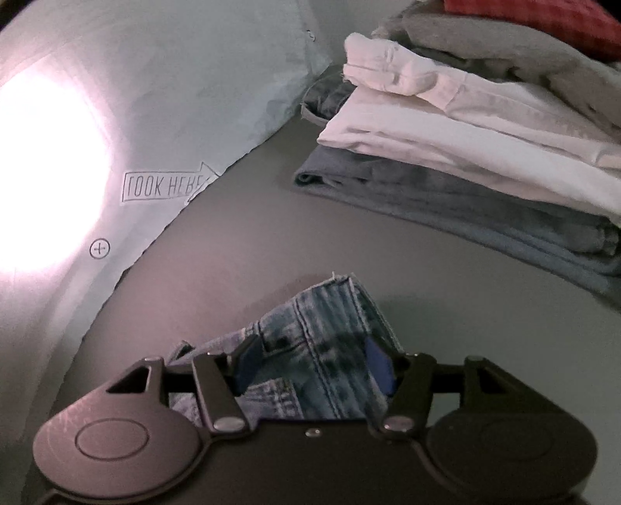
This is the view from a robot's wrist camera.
depth of pixel <156, 298>
(in mm) Reply in plain English.
Close to 268 mm.
Based on this photo, what's the distance between pixel <387, 213> and pixel <530, 223>? (in mm) Reply in plain English.
Somewhere around 119 mm.
Given pixel <157, 136> and pixel <381, 139>, return the one closer to the camera. Reply in plain English.
That's pixel <381, 139>.
What's the z-distance of the grey table at <252, 249> from the camera? (in mm) Reply in plain English.
I'd say 261 mm.
Identify the one closer to the camera: pixel <471, 157> or pixel <177, 242>. Reply in plain English.
Pixel <471, 157>, it seems.
